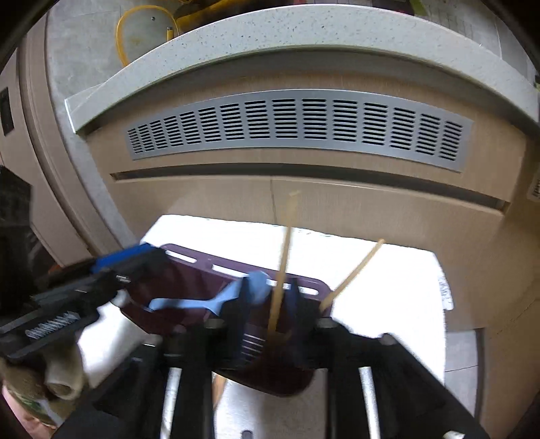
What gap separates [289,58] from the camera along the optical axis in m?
0.18

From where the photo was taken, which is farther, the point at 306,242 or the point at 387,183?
the point at 306,242

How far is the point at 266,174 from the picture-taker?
31.6cm

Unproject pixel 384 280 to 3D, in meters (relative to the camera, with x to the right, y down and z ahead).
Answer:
(0.166, 0.074, 0.260)

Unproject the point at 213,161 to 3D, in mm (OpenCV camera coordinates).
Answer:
(-89, -109, 314)

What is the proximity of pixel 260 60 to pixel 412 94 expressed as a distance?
0.19 meters

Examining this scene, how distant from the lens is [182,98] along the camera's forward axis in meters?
0.25

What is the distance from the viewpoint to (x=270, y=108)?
0.23 m

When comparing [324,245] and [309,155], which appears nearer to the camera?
[309,155]

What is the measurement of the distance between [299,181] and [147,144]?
0.957ft

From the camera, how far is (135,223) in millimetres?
538

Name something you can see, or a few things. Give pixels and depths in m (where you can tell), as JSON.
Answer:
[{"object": "spoon", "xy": [188, 304]}, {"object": "tray", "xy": [203, 266], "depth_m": 0.186}]

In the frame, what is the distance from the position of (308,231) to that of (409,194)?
18.0cm

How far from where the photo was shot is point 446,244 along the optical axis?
0.27m

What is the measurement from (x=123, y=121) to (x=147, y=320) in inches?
14.98

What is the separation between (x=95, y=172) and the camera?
41.5 centimetres

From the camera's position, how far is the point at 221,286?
186 millimetres

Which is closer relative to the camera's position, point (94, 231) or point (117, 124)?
point (117, 124)
